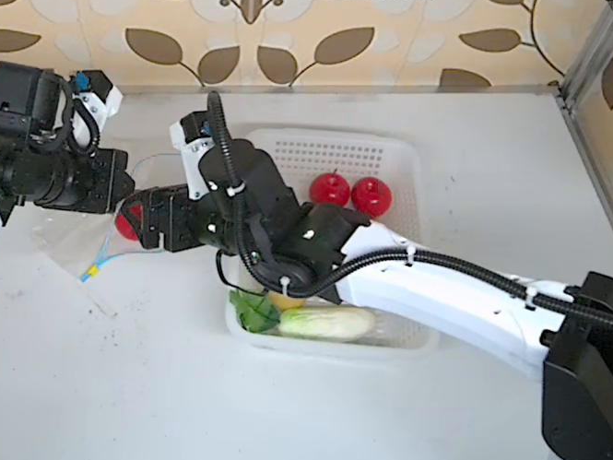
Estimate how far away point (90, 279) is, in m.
0.755
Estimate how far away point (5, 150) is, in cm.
52.8
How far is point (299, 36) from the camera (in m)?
1.173
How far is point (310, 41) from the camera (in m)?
1.184
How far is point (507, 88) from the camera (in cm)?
125.1
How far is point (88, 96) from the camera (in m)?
0.692
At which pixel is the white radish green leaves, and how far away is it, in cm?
(254, 314), 87.6 cm
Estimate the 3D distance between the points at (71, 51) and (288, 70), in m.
0.392
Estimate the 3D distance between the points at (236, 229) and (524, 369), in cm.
26.2
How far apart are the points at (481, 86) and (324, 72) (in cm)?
29.7
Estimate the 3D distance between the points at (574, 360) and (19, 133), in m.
0.453
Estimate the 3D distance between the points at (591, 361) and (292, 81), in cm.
85.8
